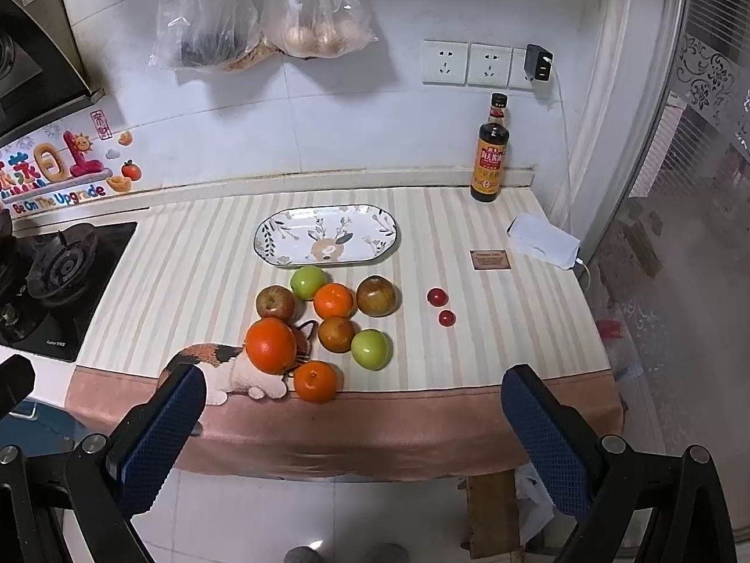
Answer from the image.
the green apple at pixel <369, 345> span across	5.6 centimetres
